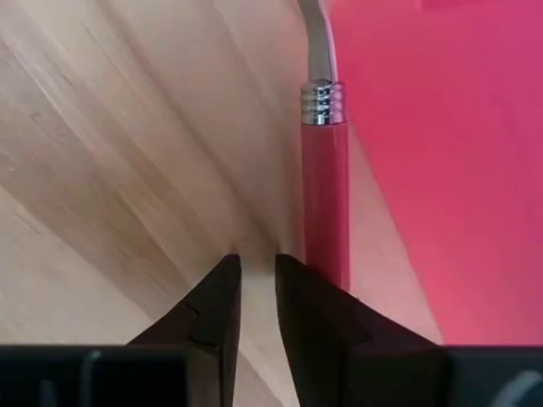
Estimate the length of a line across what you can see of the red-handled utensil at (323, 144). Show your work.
Real size ≈ 1.2 cm
Opposite edges: (302, 145), (347, 144)
Apparent size = sqrt((347 - 302)^2 + (145 - 144)^2) = 45 px
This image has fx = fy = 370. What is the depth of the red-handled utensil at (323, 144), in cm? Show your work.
Depth = focal length * real size / apparent size = 370 * 1.2 / 45 = 9.9 cm
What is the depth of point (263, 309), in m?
0.114
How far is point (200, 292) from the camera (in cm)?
7.9
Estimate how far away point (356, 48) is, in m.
0.094
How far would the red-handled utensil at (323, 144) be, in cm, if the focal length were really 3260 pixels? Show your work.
Depth = focal length * real size / apparent size = 3260 * 1.2 / 45 = 86.9 cm
